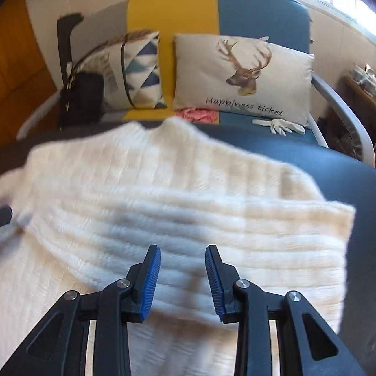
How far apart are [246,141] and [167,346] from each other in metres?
0.251

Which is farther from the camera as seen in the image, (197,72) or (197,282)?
(197,72)

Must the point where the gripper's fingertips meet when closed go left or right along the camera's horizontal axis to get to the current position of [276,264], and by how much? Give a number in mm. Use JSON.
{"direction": "right", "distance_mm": 74}

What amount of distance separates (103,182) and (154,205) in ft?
0.242

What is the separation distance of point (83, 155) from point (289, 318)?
0.274m

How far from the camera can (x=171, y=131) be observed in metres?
0.216

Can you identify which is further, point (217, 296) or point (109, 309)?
point (217, 296)

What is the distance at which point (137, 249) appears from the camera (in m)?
0.141

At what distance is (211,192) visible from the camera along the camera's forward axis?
0.556 feet

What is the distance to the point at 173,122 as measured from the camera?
0.220 meters

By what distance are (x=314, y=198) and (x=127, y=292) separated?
18.2 cm

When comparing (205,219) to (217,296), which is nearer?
(217,296)

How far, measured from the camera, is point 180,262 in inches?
5.23

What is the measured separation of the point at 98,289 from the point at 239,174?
172mm

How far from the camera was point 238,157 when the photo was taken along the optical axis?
186 millimetres

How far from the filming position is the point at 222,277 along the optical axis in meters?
0.079

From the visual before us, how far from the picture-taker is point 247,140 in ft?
0.775

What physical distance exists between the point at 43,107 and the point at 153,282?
35.19 inches

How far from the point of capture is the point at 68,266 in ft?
0.434

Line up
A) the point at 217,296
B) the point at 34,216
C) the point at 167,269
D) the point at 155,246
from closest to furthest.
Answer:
1. the point at 217,296
2. the point at 155,246
3. the point at 167,269
4. the point at 34,216

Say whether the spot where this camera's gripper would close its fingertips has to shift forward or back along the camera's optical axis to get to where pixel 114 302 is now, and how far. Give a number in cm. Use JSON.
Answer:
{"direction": "back", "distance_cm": 7.0}

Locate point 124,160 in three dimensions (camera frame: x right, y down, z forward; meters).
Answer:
(-0.076, -0.033, 0.202)

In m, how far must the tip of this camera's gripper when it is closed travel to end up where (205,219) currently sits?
0.038

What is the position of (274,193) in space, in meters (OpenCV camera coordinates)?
(0.086, 0.004, 0.165)

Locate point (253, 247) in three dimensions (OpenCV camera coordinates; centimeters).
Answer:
(5.4, 4.8, 13.4)

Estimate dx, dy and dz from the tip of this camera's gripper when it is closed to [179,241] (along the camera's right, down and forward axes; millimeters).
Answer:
(-5, -3, 17)

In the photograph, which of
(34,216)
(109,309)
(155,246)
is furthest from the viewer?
(34,216)
